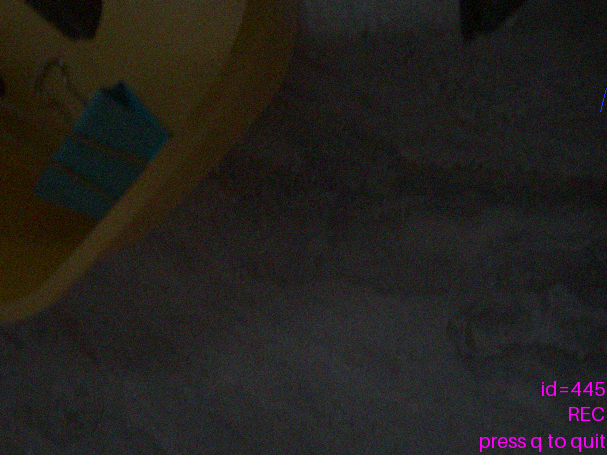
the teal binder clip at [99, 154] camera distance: 0.14m
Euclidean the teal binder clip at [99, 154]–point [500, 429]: 0.18m
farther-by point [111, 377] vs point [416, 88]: 0.04m
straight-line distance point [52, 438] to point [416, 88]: 0.23m
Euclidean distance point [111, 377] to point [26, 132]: 0.11m
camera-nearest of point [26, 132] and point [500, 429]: point [500, 429]
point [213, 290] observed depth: 0.16m
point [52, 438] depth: 0.19m
